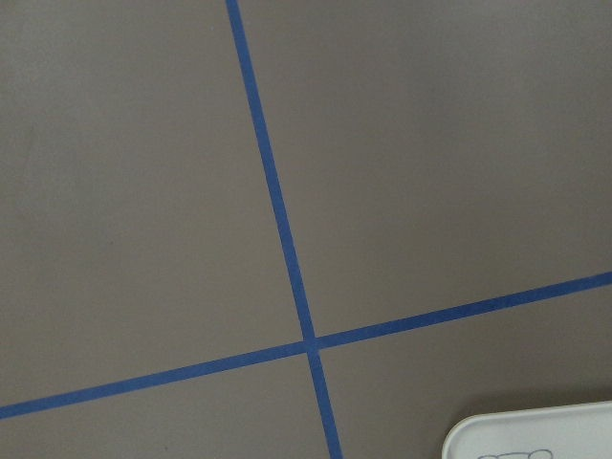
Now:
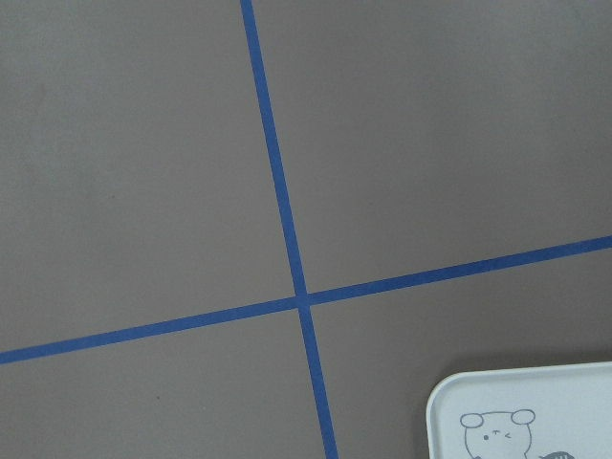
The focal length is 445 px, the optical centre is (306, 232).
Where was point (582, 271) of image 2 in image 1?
[598, 305]
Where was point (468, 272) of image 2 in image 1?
[480, 310]
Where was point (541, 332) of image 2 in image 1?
[557, 370]
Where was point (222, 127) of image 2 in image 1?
[221, 167]
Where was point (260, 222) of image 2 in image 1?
[264, 265]
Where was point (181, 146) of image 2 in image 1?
[179, 188]
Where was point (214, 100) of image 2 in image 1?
[212, 139]
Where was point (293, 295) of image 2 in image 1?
[301, 339]
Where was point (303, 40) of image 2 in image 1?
[302, 73]
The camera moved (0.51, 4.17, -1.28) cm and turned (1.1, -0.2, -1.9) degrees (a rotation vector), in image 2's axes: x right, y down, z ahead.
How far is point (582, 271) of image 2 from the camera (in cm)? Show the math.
In image 1: (598, 305)
Lens distortion: small
Corrected for the turn = (598, 305) rotated by (-1.1, 0.2, 1.9) degrees = (599, 324)
Parallax in y = 324 − 271 = 53 px
Pixels from centre = 324 − 232 = 92 px
Depth = (focal length × move down − pixels from centre × move ahead) / parallax = (445 × 4.17 − 92 × (-1.28)) / 53 = (1855.65 − (-117.76)) / 53 = 1973.41 / 53 = 37.2 cm
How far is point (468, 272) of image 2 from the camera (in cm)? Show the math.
In image 1: (480, 310)
Lens distortion: small
Corrected for the turn = (480, 310) rotated by (-1.1, 0.2, 1.9) degrees = (480, 325)
Parallax in y = 325 − 272 = 53 px
Pixels from centre = 325 − 232 = 93 px
Depth = (focal length × move down − pixels from centre × move ahead) / parallax = (445 × 4.17 − 93 × (-1.28)) / 53 = (1855.65 − (-119.04)) / 53 = 1974.69 / 53 = 37.3 cm
